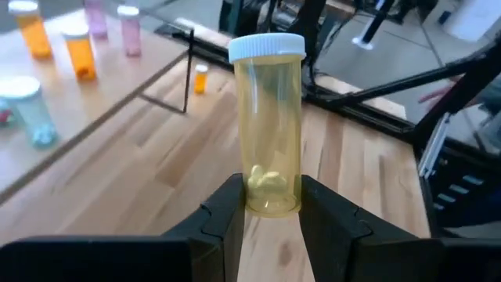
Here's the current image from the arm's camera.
In the real world, how wide is the yellow medicine bottle (cm)? Format: JSON
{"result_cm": 2.4}
Can u tell how long the yellow medicine bottle is
Answer in cm. Format: JSON
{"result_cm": 6.7}
